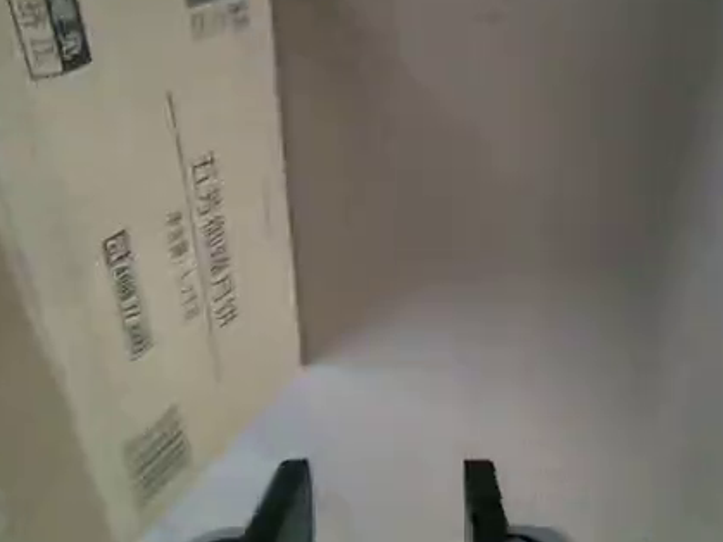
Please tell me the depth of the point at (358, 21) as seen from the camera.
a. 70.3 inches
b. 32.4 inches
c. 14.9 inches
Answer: c.
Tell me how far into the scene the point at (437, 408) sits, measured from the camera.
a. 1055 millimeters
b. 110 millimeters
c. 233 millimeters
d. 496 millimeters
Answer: d.
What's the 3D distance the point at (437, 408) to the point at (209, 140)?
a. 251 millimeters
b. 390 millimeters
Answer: a.
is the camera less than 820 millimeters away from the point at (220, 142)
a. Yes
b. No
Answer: a.
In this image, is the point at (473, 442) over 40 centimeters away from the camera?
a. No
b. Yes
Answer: b.
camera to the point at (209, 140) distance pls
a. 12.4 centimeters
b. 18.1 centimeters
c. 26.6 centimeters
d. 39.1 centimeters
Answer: d.
